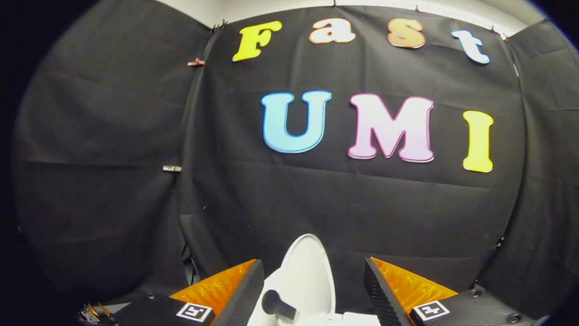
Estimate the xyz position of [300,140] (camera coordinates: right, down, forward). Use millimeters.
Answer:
(44, -104, 851)

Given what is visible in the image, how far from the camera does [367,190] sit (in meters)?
0.740

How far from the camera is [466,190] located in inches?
23.52

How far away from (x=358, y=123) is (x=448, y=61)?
0.595 meters

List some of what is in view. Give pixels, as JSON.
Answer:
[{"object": "short black handle", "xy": [278, 305]}]

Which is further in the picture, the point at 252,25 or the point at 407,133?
the point at 252,25

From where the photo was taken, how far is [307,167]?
831 millimetres

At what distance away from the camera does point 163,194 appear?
0.892 m

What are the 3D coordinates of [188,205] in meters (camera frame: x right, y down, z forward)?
(-0.529, 0.239, 0.979)

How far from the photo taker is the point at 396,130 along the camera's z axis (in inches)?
28.43

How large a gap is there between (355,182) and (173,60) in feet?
4.004

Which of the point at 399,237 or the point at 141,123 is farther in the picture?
the point at 141,123

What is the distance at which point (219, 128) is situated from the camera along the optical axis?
39.46 inches

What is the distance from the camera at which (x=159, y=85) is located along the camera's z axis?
34.34 inches

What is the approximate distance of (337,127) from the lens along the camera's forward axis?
805mm

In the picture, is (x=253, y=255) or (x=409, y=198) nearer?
(x=409, y=198)

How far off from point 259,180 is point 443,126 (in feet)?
2.662

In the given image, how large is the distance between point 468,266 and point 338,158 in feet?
2.720
